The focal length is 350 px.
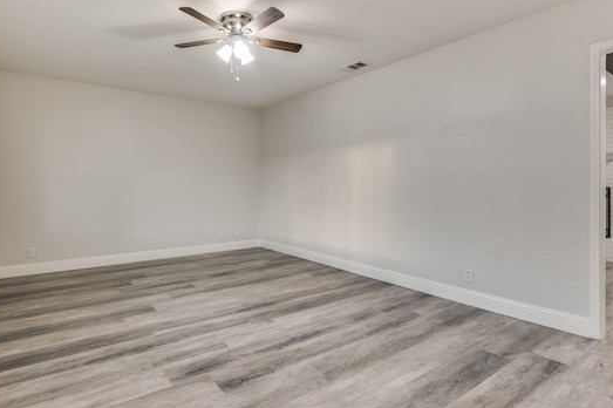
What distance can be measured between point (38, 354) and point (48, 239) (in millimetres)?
2774

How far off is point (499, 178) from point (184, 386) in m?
3.09

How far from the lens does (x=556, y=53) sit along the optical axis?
2965 mm

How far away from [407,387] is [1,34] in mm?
4528

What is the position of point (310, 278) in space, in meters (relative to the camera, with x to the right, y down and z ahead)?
(0.04, 0.95, 4.45)

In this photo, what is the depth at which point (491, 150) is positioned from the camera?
336 centimetres

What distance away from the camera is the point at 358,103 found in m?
4.68

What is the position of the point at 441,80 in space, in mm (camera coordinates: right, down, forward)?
(1390, -1280, 3750)

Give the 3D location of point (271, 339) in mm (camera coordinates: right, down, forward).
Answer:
(-275, 1050, 2696)

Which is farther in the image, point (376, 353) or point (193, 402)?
point (376, 353)

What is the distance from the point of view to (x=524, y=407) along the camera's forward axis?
76.0 inches

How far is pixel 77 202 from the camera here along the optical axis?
4768mm

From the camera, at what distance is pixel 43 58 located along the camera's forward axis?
3.80 metres

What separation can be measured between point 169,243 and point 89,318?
2.63 m

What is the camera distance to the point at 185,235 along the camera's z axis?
5.76m

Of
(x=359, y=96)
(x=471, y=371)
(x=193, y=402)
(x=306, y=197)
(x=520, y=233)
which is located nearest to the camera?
(x=193, y=402)

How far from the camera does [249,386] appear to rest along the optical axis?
6.75 feet

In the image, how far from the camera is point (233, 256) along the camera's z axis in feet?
18.9

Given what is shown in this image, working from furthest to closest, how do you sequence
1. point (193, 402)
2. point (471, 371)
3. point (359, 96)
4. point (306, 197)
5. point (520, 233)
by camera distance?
1. point (306, 197)
2. point (359, 96)
3. point (520, 233)
4. point (471, 371)
5. point (193, 402)

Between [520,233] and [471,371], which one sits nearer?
[471,371]

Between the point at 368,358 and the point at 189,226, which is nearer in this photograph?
the point at 368,358

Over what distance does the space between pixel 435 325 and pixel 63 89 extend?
534 centimetres

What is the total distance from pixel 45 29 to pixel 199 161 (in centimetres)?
296
